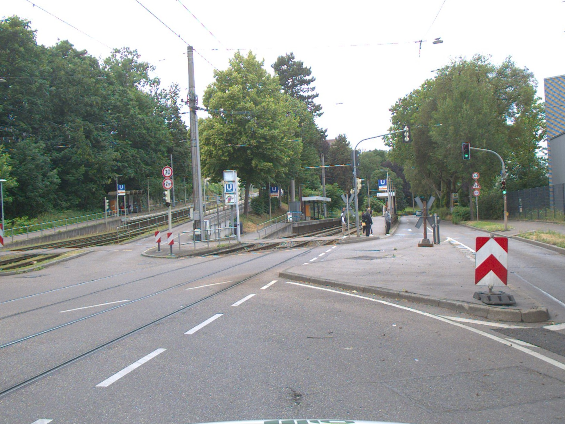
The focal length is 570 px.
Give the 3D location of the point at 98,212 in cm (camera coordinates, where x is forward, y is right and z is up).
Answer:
(6250, -2019, -11)

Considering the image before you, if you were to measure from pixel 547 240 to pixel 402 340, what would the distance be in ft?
64.4

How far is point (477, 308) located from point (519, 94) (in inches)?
2114

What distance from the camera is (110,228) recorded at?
54537mm

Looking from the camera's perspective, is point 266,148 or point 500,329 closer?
point 500,329

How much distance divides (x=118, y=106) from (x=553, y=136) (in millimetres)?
47904

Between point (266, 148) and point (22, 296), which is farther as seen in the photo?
point (266, 148)

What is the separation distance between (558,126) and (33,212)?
49016 millimetres

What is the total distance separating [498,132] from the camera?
186 feet

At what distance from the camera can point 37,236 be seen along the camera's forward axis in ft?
140

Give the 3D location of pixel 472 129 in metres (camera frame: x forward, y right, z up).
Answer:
(51.51, 17.12, 7.07)

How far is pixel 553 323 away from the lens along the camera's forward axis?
8.01 meters

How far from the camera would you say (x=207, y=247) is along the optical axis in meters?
29.9

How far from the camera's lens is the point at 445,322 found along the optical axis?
797 cm

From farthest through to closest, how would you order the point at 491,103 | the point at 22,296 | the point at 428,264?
the point at 491,103 > the point at 428,264 > the point at 22,296

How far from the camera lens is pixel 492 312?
8509 millimetres

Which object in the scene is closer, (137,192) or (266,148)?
(266,148)

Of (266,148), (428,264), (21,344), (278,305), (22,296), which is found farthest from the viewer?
(266,148)

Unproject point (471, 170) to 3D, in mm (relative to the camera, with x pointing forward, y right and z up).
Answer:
(52156, 17262, 3584)

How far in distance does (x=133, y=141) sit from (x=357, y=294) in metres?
62.0

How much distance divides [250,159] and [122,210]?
85.3 ft

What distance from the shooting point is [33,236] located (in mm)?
42921

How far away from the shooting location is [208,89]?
50.7 metres
